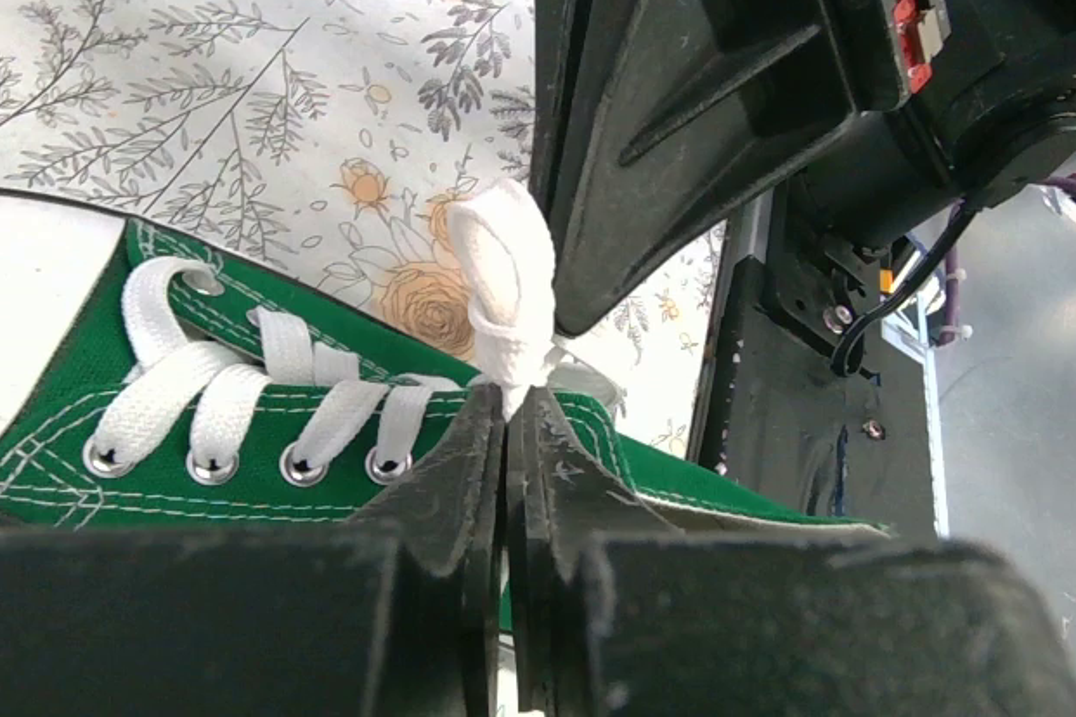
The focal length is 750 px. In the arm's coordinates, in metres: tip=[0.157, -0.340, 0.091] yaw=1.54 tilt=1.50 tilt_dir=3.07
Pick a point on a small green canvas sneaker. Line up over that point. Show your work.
Small green canvas sneaker: pixel (66, 371)
Spot straight below the gripper: (375, 525)
Offset right in the image ~ -0.081 m
Offset up in the image ~ 0.004 m
Image right, in the arm's axes = (cos(yaw), sin(yaw)) = (cos(1.54), sin(1.54)) = (0.031, 1.000)
Image up, in the arm's axes = (-sin(yaw), cos(yaw)) = (-1.000, 0.031)
Move = offset right * image right + offset up * image up = -0.081 * (0.031, 1.000) + 0.004 * (-1.000, 0.031) = (-0.007, -0.081) m
New position = tip + move = (0.157, -0.340) + (-0.007, -0.081) = (0.150, -0.421) m
Length of the move = sqrt((-0.007)**2 + (-0.081)**2) = 0.081 m
Lined up already (within 0.02 m)? 0.081 >= 0.02, so no
